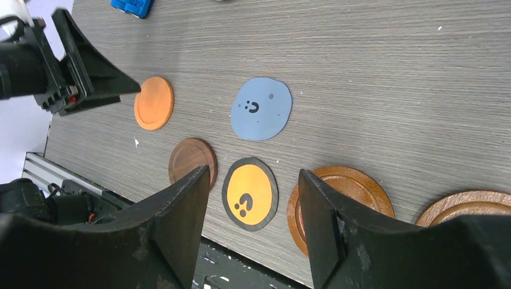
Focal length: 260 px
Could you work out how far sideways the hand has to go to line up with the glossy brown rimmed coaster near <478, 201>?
right 18.8 cm
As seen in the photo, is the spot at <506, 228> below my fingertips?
yes
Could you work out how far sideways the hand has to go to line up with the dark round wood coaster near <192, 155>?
left 9.0 cm
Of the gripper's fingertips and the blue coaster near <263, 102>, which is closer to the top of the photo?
the blue coaster near <263, 102>
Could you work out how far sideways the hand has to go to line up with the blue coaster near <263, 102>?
right 1.1 cm
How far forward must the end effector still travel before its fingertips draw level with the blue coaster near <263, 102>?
17.0 cm
